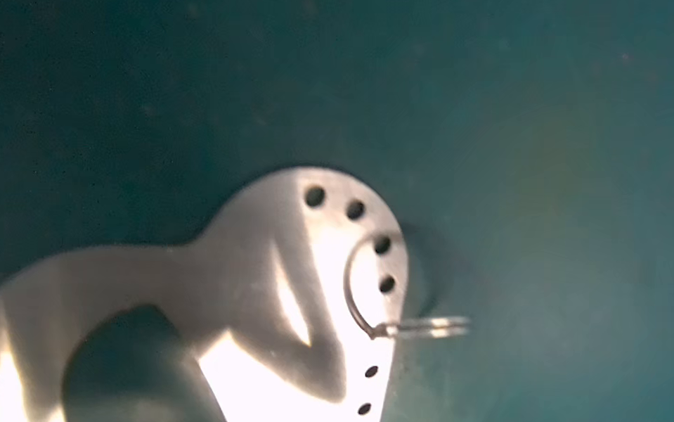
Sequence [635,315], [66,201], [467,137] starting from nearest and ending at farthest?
[66,201]
[467,137]
[635,315]

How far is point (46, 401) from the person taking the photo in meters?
0.082

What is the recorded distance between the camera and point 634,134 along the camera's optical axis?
114 mm

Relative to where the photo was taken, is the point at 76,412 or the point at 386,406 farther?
the point at 386,406

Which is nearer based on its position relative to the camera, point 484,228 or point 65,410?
point 65,410

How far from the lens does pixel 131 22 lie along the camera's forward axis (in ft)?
0.242

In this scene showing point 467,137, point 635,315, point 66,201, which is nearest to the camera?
point 66,201

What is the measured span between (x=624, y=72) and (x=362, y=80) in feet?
0.206

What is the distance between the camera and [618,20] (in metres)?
0.103

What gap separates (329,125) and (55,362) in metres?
0.060

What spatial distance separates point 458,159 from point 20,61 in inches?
2.83

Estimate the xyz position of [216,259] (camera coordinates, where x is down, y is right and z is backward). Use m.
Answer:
(0.009, -0.021, -0.086)

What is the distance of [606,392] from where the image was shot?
145 mm

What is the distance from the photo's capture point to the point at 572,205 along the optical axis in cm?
11.4

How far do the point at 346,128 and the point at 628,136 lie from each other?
0.072 m

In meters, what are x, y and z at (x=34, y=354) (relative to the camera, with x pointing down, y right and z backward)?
(0.023, -0.050, -0.080)

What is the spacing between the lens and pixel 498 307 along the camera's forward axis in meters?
0.115

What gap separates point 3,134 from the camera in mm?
72

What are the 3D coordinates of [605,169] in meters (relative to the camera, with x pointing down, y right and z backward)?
(-0.009, 0.066, -0.114)

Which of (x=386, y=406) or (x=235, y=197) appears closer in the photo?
(x=235, y=197)

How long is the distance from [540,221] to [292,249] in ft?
0.200

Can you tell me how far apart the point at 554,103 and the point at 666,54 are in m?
0.032

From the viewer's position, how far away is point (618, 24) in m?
0.103
